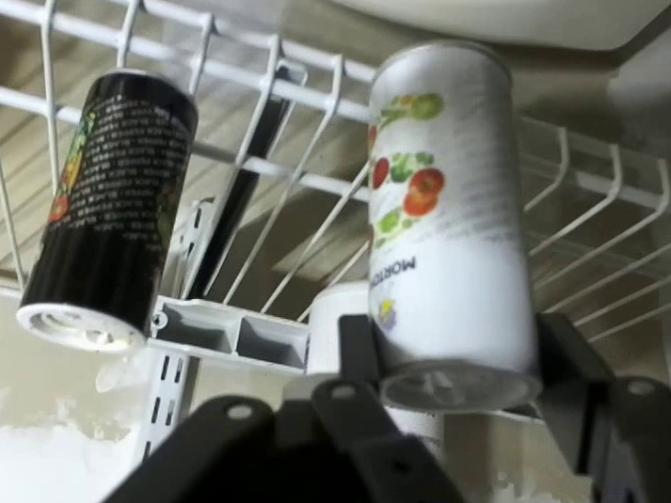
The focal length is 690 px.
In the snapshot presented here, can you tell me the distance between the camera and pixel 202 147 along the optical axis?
29.3 cm

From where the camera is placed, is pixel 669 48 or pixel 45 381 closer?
pixel 45 381

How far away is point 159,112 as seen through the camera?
242 mm

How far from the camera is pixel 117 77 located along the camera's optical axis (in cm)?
24.4

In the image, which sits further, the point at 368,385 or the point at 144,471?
the point at 368,385

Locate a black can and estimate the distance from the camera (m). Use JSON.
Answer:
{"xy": [120, 201], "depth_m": 0.224}

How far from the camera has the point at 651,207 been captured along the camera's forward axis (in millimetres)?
304

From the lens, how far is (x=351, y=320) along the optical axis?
159mm

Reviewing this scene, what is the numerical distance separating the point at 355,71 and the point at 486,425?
1.366 ft

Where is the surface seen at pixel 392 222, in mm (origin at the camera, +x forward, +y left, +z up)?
(167, -14, 7)

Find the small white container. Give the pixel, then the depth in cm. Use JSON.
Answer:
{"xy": [450, 201], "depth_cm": 16.3}

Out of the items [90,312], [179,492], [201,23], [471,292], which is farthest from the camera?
[201,23]

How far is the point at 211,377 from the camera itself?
531mm

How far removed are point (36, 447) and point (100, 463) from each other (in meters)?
0.045

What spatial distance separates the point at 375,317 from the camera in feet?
0.527

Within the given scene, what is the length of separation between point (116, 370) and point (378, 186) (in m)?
0.388

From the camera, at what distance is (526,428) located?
0.612 m

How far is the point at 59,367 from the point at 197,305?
0.130 m

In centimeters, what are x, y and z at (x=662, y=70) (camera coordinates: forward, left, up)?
(88.6, -41.4, 23.0)
